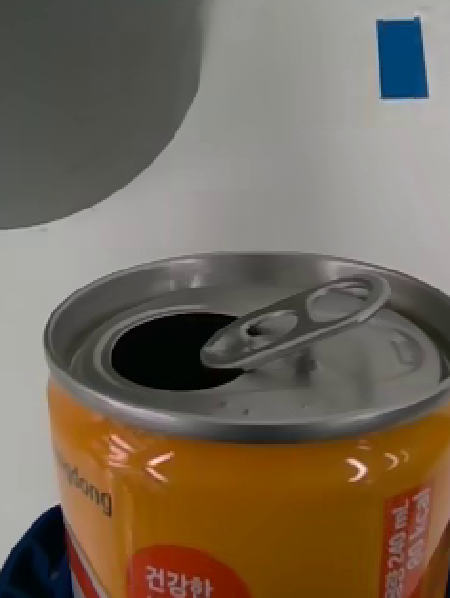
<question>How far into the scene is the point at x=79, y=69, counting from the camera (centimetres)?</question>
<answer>Approx. 21.2 centimetres</answer>
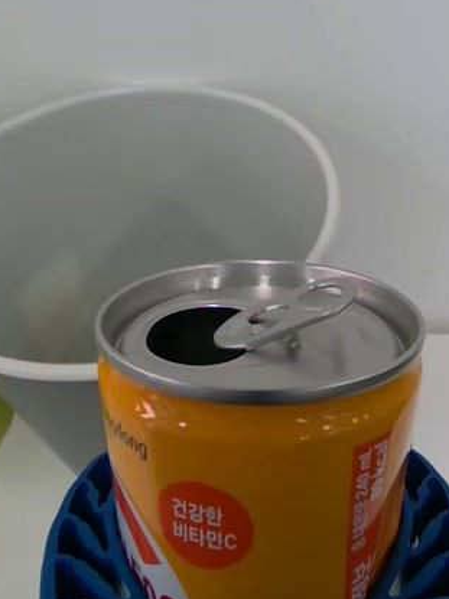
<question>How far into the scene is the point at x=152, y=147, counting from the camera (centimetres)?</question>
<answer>Approx. 35.8 centimetres</answer>
